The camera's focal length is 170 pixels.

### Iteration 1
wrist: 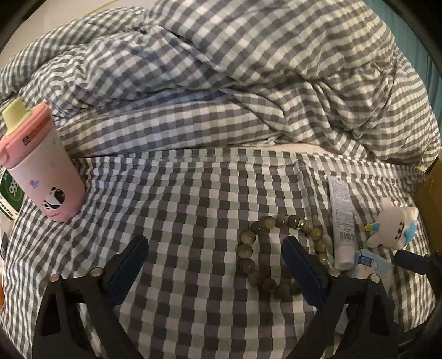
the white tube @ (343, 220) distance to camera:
12.9 centimetres.
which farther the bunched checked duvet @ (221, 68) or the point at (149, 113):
The point at (149, 113).
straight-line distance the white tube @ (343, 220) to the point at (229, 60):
19.0 centimetres.

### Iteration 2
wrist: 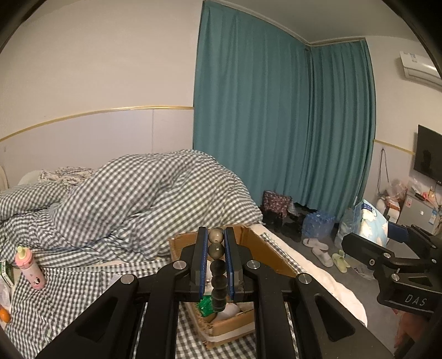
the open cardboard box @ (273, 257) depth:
37.7 centimetres.
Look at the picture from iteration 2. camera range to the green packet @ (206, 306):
34.9 centimetres.

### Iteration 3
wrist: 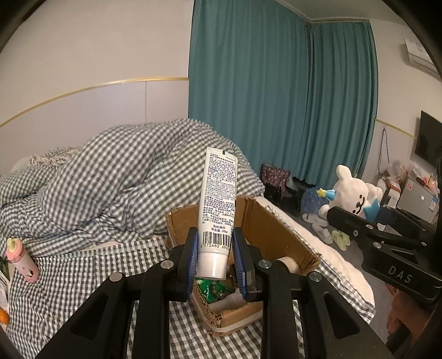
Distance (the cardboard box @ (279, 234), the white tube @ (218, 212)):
29.1 centimetres.
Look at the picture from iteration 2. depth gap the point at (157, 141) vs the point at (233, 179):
51.1 centimetres.
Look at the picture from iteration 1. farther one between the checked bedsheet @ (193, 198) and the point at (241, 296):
The checked bedsheet @ (193, 198).

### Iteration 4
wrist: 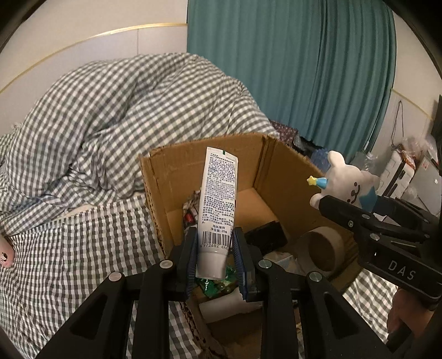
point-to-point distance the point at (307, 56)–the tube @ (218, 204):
205.6 centimetres.
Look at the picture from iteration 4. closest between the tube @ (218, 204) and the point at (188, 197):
The tube @ (218, 204).
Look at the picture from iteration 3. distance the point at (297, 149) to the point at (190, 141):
192.8 centimetres.

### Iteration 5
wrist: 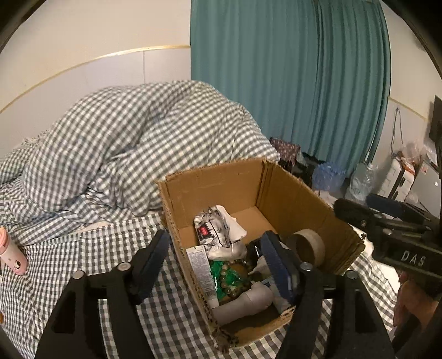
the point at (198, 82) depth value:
48.5 centimetres.
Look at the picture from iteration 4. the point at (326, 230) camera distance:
20.1 centimetres.
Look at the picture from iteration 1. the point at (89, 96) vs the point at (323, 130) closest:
The point at (89, 96).
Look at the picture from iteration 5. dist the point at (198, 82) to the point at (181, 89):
8.8 centimetres.
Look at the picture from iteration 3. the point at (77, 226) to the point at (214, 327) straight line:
47.5 centimetres.
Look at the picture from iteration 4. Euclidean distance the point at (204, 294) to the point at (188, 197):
18.1 centimetres.
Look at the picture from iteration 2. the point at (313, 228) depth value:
150.3 centimetres.
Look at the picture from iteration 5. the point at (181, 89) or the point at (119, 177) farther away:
The point at (181, 89).
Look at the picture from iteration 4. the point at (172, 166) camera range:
26.8 centimetres.
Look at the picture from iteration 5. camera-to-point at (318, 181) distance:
145.0 centimetres.
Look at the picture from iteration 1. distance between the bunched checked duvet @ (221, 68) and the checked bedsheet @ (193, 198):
13.1 centimetres.
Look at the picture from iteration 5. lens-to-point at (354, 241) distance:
17.5 centimetres.
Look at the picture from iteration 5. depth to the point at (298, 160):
178.3 centimetres.
